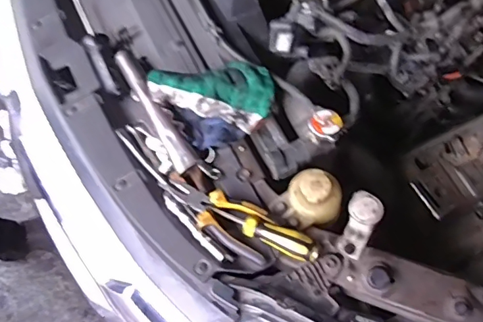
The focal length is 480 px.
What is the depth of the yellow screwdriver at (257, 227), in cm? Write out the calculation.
Edge pixels: (213, 201), (316, 259)
Physical span parallel to the image plane ≈ 15.9 cm
Span in pixels = √((316 - 213)² + (259 - 201)²) = 118 px
Distance = focal length × physical span / span in pixels = 480 × 15.9 / 118 = 64.7 cm
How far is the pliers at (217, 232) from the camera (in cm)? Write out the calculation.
Edge pixels: (165, 189), (258, 270)
Physical span parallel to the image plane ≈ 17.2 cm
Span in pixels = √((258 - 165)² + (270 - 189)²) = 123 px
Distance = focal length × physical span / span in pixels = 480 × 17.2 / 123 = 67.1 cm
